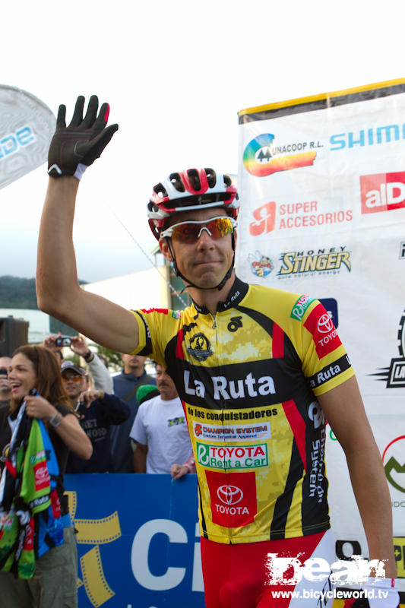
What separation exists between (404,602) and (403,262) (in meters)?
2.21

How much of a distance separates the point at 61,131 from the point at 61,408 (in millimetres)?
2577

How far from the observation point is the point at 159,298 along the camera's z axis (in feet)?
146

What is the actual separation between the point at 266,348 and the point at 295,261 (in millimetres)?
1940

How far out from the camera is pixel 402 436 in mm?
3422

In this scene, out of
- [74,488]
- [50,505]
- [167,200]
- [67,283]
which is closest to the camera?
[67,283]

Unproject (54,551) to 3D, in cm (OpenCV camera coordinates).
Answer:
(-101, 169, 352)

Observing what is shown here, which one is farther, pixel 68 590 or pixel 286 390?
pixel 68 590

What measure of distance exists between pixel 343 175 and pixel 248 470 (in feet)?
8.19

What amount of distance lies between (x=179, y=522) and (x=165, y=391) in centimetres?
113

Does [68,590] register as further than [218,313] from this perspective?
Yes

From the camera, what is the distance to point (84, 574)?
4.29m

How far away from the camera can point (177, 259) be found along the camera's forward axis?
7.02 ft

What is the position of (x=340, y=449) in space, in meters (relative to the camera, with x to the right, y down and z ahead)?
(0.95, 1.00, 3.55)

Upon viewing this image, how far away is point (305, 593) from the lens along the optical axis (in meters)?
1.81

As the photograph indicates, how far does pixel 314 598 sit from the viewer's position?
1.81 m

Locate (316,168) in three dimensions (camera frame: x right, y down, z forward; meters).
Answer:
(0.83, -0.99, 3.77)

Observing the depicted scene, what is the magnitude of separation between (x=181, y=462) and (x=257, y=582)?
8.64ft

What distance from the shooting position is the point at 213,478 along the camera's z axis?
2.02 metres

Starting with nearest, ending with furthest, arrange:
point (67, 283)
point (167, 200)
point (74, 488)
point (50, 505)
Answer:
1. point (67, 283)
2. point (167, 200)
3. point (50, 505)
4. point (74, 488)

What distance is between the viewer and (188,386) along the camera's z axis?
2119mm

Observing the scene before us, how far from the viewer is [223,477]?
6.52 feet

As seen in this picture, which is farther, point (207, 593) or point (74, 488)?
point (74, 488)
